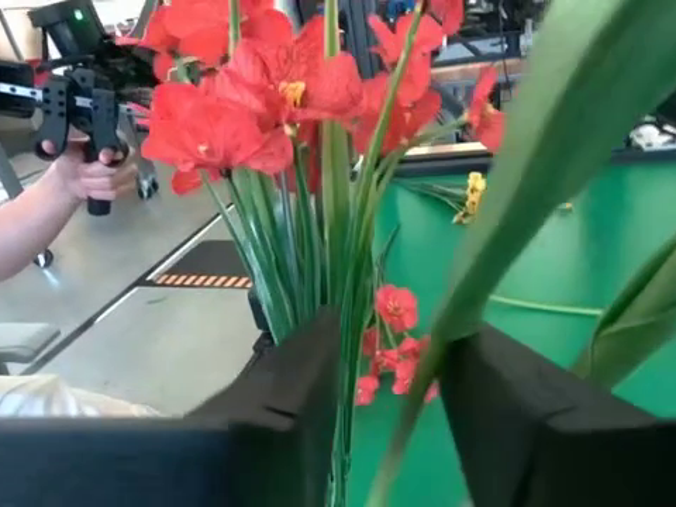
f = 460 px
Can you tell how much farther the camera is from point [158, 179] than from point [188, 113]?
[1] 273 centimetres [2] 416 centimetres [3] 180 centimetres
2
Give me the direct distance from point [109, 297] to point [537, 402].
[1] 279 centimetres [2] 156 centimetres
1
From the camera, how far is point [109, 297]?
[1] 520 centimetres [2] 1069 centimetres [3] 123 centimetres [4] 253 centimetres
4
